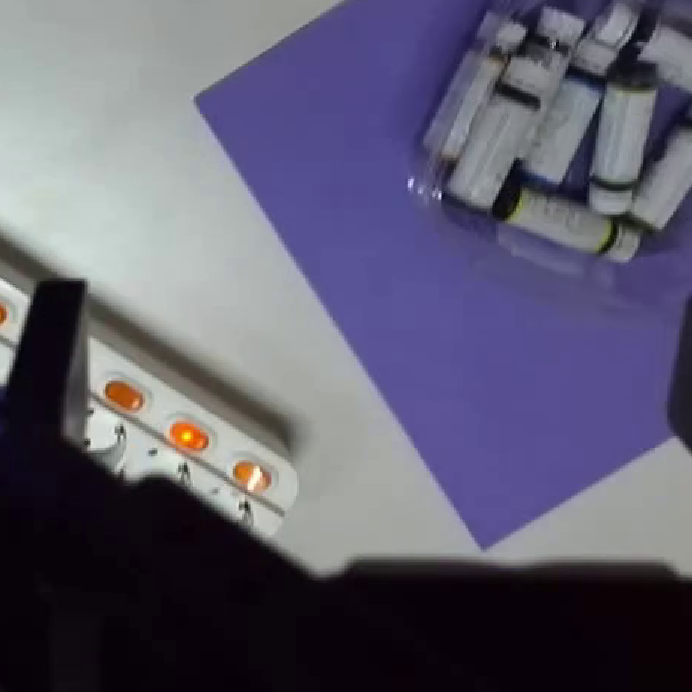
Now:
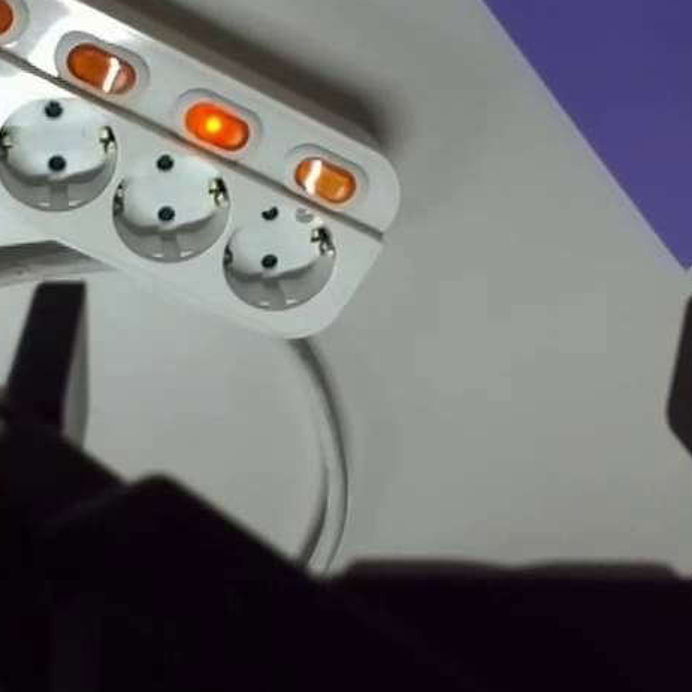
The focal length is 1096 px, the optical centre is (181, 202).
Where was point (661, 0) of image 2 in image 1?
[475, 382]
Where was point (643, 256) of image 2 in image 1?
[455, 540]
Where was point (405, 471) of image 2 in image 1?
hidden
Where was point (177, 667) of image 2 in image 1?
on the gripper
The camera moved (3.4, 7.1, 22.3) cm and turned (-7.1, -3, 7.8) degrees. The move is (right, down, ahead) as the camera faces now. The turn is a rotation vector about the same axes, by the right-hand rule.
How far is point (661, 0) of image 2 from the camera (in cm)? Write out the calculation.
Match in image 1: (475, 382)
Lens distortion: small
Without the rotation = (475, 382) rotated by (7.1, 3, -7.8) degrees = (547, 201)
Shift in y = 201 − 0 = 201 px
Pixels from centre = 201 − 202 = -1 px
Depth = (focal length × move down − pixels from centre × move ahead) / shift = (1096 × 7.1 − (-1) × 22.3) / 201 = (7781.6 − (-22.3)) / 201 = 7803.9 / 201 = 38.8 cm
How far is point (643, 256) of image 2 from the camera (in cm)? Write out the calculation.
Match in image 1: (455, 540)
Lens distortion: small
Without the rotation = (455, 540) rotated by (7.1, 3, -7.8) degrees = (542, 357)
Shift in x = 542 − 643 = -101 px
Pixels from centre = 542 − 181 = 361 px
Depth = (focal length × move right − pixels from centre × move ahead) / shift = (1096 × 3.4 − 361 × 22.3) / (-101) = (3726.4 − 8050.3) / (-101) = -4323.9 / (-101) = 42.8 cm
